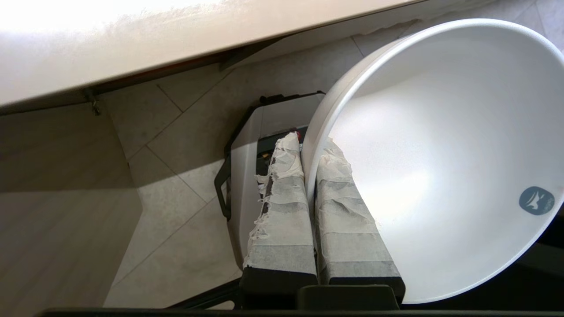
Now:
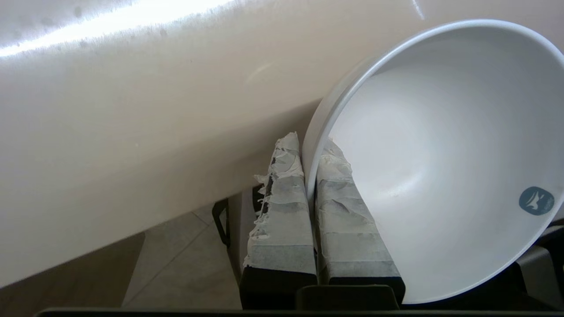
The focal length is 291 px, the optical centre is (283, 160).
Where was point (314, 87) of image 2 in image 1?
out of view
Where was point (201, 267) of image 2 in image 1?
[197, 247]
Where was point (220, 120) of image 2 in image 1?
out of view
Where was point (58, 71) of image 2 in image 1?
out of view
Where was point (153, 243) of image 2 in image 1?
[150, 218]
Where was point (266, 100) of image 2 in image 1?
out of view
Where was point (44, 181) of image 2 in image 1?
out of view
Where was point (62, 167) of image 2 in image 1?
out of view
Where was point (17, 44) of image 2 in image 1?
out of view
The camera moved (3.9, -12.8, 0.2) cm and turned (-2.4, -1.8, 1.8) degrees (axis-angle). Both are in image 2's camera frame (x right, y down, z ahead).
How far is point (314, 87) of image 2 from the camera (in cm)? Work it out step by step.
Same point in image 1: out of view, so can't triangulate
Depth ≈ 20.8 cm
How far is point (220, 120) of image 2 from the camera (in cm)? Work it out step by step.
Same point in image 1: out of view, so can't triangulate
Depth ≈ 19.4 cm
